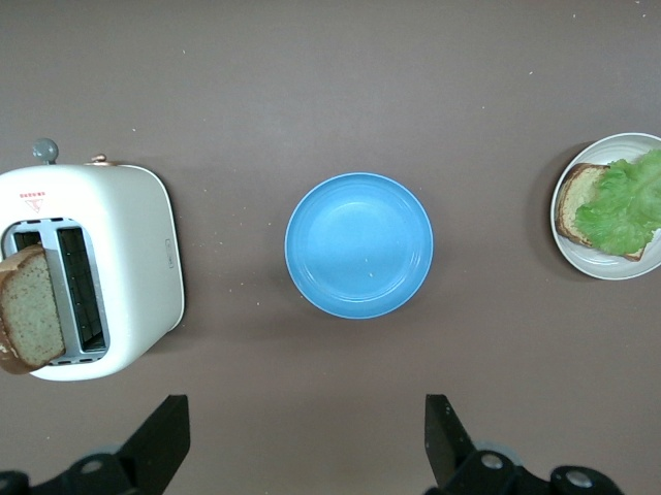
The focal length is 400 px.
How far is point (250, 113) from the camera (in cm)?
52.4
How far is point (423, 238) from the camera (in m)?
0.541
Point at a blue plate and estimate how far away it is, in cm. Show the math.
Position in the image: (358, 239)
Opposite edges: (285, 245), (432, 245)
Apparent size = 432 - 285 = 147 px
Real size: about 19.7 cm
Distance = focal length * real size / apparent size = 400 * 19.7 / 147 = 53.6 cm
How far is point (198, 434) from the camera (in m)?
0.600
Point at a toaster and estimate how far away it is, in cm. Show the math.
Position in the image: (99, 217)
Opposite edges: (76, 164), (108, 374)
Apparent size = sqrt((108 - 76)^2 + (374 - 164)^2) = 212 px
Real size: about 21.5 cm
Distance = focal length * real size / apparent size = 400 * 21.5 / 212 = 40.6 cm
